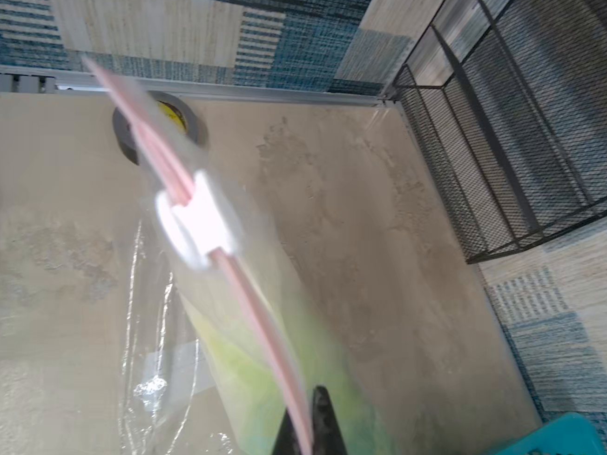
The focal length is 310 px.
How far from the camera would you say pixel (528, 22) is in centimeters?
47.3 cm
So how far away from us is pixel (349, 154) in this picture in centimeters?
58.1 cm
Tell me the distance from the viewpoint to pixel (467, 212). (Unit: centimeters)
57.6 cm
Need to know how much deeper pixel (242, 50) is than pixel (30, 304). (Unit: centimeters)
22.5 cm
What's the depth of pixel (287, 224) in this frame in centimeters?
47.8 cm
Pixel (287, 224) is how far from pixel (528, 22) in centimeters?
46.1 cm
